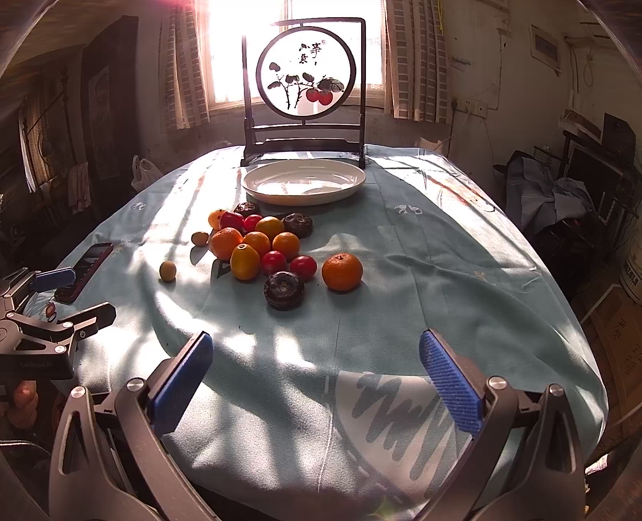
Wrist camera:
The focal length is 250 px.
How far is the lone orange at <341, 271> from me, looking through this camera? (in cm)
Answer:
25.9 cm.
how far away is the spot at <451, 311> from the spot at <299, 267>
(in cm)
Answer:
17.6 cm.
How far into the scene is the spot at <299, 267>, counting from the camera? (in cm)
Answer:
28.1 cm.
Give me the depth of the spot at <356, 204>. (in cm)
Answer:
44.0 cm.
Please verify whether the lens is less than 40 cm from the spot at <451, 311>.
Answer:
Yes.
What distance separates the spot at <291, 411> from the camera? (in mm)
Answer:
149 mm.
